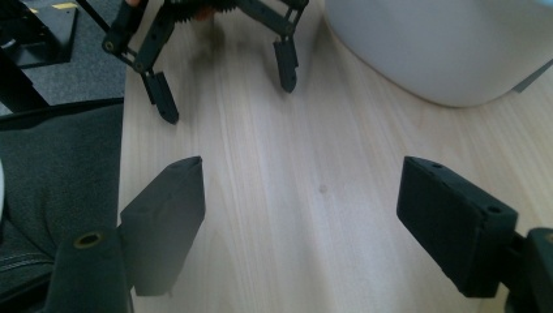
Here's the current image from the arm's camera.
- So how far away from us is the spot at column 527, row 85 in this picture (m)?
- around 0.216 m
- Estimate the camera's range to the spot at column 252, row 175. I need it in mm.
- around 213 mm
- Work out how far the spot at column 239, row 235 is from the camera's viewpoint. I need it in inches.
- around 7.7 in
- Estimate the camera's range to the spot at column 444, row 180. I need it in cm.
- around 7.9 cm
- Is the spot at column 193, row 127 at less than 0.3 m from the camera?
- yes
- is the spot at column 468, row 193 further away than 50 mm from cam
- yes
